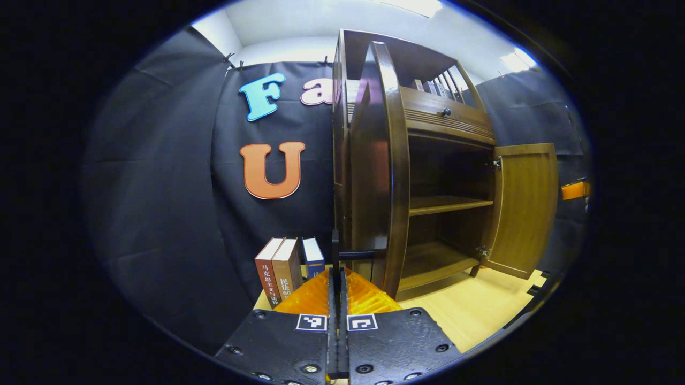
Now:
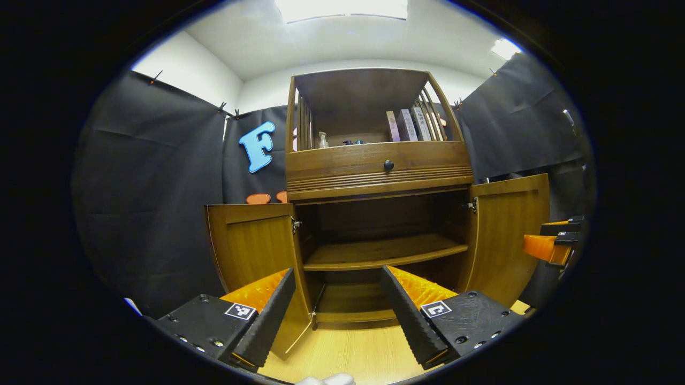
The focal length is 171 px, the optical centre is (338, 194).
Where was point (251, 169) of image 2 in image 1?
[250, 117]
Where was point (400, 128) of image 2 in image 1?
hidden
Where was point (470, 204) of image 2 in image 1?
[494, 162]
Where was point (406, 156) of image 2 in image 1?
[455, 110]
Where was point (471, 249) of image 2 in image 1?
[497, 203]
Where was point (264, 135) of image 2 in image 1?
[272, 84]
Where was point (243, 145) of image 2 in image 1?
[243, 93]
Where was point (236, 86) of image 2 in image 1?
[238, 46]
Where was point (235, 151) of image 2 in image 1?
[233, 99]
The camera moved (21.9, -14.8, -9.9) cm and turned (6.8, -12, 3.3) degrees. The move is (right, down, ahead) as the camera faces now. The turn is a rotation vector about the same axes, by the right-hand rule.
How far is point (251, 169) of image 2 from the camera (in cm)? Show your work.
Same point in image 1: (250, 117)
Lens distortion: too large to triangulate
Depth ~ 90.4 cm
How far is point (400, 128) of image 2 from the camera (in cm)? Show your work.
Same point in image 1: hidden, so can't triangulate
Depth ~ 65.2 cm
